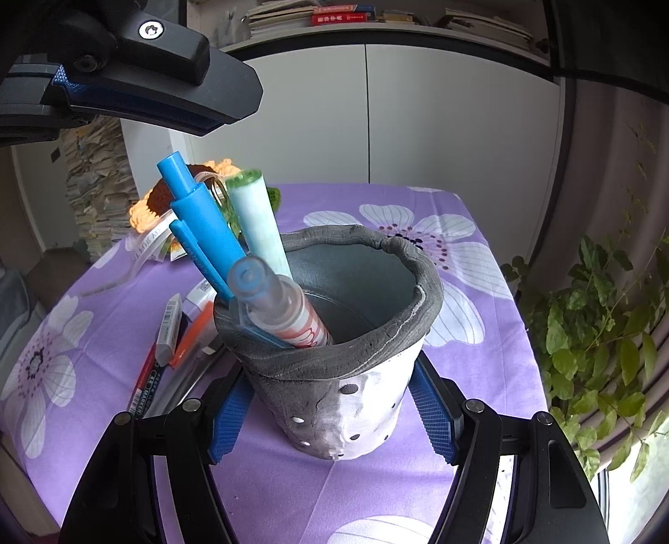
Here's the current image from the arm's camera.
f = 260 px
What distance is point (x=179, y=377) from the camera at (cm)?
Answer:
From the lens, point (x=179, y=377) is about 15.0 centimeters away.
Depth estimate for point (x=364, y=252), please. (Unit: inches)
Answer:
Along the camera's viewing axis, point (x=364, y=252) is 4.0 inches out.
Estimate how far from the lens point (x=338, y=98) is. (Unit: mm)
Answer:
Along the camera's viewing axis, point (x=338, y=98) is 521 millimeters out.
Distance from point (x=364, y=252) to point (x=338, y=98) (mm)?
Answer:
The Euclidean distance from point (x=338, y=98) to point (x=364, y=252) measures 583 millimeters.
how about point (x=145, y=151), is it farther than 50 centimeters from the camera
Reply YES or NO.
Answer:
YES
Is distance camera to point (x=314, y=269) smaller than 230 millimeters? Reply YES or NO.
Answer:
YES
